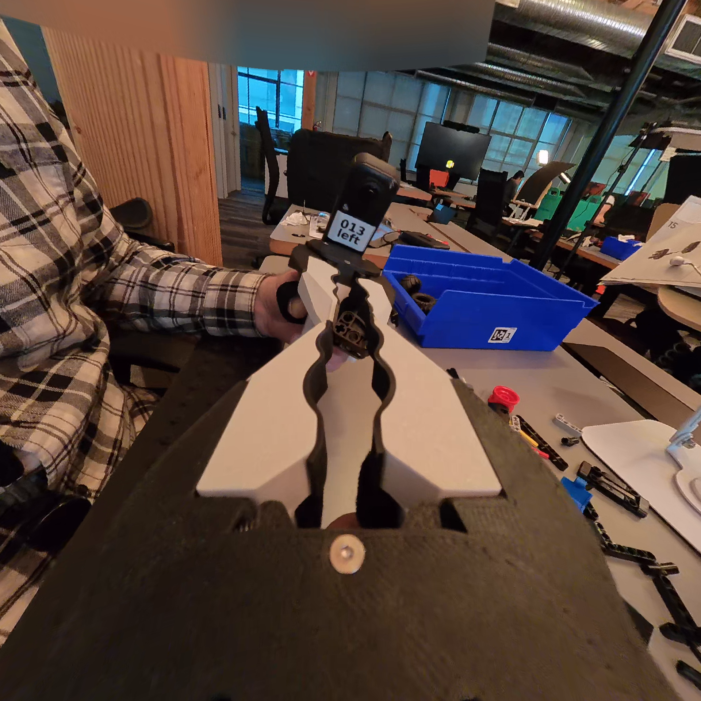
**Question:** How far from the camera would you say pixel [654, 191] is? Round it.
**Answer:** ~5.0 m

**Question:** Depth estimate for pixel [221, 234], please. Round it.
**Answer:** ~3.2 m

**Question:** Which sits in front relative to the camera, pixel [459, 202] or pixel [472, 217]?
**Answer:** pixel [472, 217]

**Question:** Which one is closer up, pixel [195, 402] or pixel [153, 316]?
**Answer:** pixel [195, 402]

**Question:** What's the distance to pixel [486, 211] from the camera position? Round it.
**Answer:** ~2.5 m

